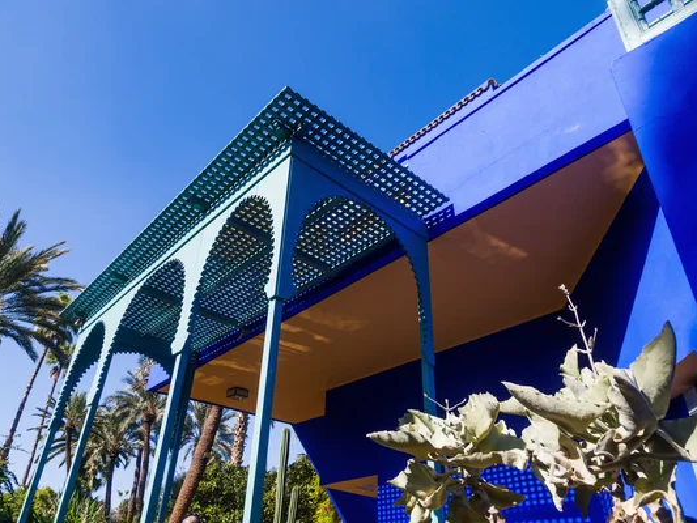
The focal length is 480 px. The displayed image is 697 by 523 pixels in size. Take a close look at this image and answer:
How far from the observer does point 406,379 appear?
6718 millimetres

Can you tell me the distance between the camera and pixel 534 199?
407cm

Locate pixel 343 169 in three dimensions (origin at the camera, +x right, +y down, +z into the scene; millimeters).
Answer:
(-46, -800, 4203)

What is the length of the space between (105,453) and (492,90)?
29240 mm

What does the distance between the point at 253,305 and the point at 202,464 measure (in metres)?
6.06

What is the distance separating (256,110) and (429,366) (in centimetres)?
249

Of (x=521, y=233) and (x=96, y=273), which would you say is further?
(x=96, y=273)

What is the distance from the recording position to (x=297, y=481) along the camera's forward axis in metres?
15.6

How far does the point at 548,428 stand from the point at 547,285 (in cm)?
439

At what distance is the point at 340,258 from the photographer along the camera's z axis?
5121 mm

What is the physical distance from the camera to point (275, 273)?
342 cm

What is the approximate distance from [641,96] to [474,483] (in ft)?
8.52

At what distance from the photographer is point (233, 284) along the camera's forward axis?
5682mm

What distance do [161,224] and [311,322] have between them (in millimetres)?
2064

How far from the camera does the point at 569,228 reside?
14.5 feet

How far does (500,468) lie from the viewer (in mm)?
5398

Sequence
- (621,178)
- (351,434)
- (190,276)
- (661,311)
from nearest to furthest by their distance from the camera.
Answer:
(661,311) → (621,178) → (190,276) → (351,434)

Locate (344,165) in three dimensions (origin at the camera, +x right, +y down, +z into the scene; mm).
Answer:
(-34, -836, 4215)

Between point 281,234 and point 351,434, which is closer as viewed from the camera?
point 281,234

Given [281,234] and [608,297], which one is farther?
[608,297]

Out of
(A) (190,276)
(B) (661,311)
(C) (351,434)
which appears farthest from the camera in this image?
(C) (351,434)

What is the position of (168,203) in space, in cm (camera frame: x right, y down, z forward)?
(-183, -59, 489)

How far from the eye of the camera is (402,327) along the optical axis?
5.96 metres
